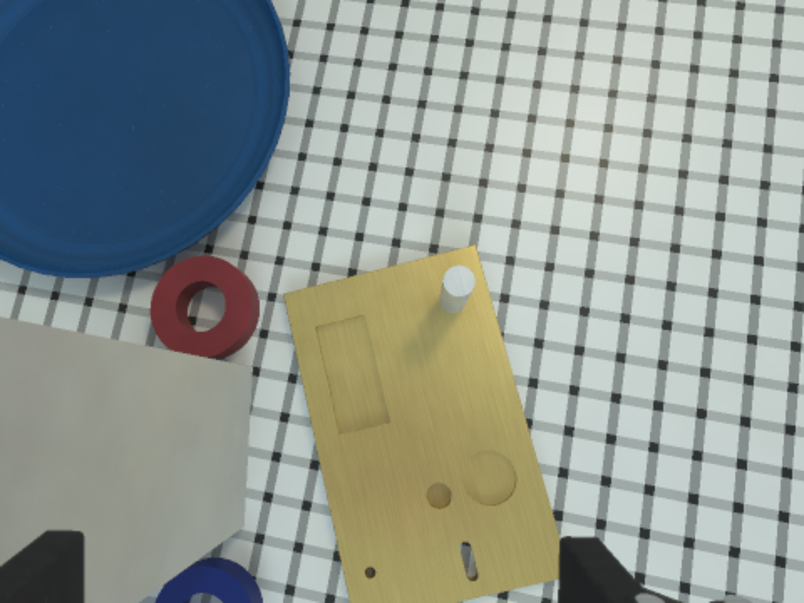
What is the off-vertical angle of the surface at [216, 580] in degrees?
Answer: 89
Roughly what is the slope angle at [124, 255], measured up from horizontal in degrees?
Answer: 21
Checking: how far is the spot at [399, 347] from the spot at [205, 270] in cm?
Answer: 13
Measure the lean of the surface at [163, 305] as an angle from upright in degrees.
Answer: 90
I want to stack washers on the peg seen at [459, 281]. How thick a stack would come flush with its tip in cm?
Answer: 6
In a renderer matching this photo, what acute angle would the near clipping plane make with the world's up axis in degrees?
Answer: 80
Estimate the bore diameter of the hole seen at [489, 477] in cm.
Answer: 3
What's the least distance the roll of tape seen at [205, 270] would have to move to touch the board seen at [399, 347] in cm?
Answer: 2
